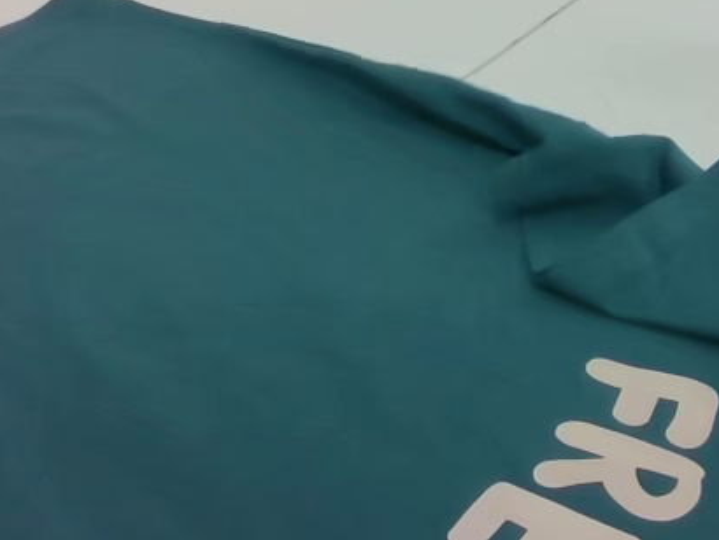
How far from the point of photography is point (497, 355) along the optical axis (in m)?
0.386

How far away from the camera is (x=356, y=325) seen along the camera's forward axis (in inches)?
15.96

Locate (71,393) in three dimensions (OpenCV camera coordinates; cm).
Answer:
(-10.1, 4.4, 38.4)

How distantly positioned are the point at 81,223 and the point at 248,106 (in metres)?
0.125

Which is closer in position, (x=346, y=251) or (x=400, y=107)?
(x=346, y=251)

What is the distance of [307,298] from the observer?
421mm

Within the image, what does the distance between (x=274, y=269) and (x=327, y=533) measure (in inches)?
5.67

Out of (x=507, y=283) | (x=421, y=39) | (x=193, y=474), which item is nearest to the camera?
(x=193, y=474)

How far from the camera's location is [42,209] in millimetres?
490

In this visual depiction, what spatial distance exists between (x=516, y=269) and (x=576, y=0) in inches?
12.06

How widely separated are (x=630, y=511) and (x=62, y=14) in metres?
0.508

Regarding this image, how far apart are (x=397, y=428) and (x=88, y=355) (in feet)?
0.402

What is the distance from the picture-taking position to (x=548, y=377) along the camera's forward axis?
374 millimetres

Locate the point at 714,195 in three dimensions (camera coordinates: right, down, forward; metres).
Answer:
(0.144, -0.030, 0.430)

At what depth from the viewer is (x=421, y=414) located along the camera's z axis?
0.362 metres

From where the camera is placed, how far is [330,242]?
0.453m

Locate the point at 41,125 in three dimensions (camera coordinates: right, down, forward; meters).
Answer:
(-0.163, -0.074, 0.559)

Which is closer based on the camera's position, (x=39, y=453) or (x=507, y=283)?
(x=39, y=453)

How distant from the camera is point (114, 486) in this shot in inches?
13.56

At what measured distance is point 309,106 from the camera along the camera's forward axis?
1.831 ft

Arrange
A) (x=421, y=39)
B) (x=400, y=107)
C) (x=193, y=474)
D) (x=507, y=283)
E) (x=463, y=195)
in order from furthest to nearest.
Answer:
(x=421, y=39) > (x=400, y=107) > (x=463, y=195) > (x=507, y=283) > (x=193, y=474)

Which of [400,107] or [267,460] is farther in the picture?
[400,107]

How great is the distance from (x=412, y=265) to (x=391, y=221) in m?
0.035
